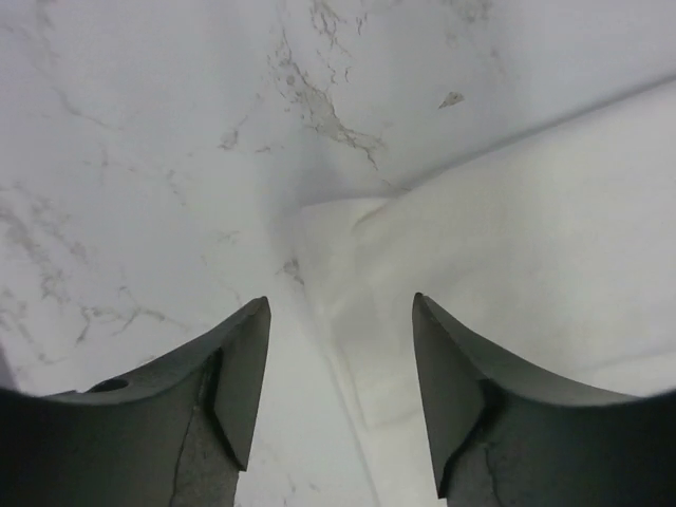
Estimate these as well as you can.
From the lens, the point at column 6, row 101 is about 221 mm away.
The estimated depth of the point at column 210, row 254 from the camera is 221 mm.
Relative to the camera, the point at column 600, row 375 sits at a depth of 206 mm.
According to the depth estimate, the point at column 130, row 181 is 220 mm from the camera.
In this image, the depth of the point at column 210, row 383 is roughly 85 mm.
